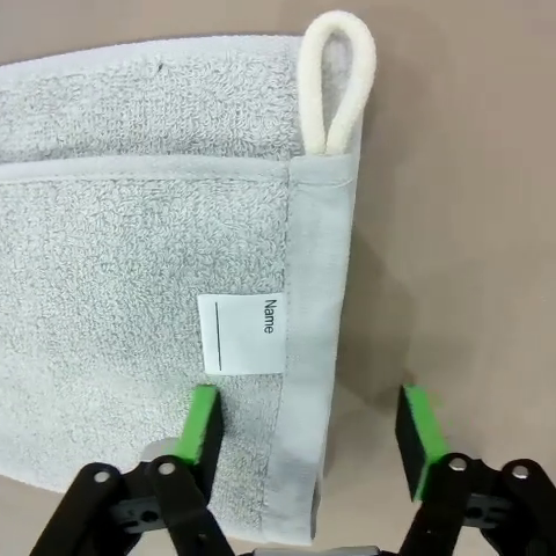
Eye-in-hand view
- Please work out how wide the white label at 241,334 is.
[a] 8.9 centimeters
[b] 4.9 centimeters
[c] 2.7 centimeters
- [c] 2.7 centimeters
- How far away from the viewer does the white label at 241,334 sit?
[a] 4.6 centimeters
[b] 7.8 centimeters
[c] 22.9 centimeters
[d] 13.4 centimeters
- [d] 13.4 centimeters
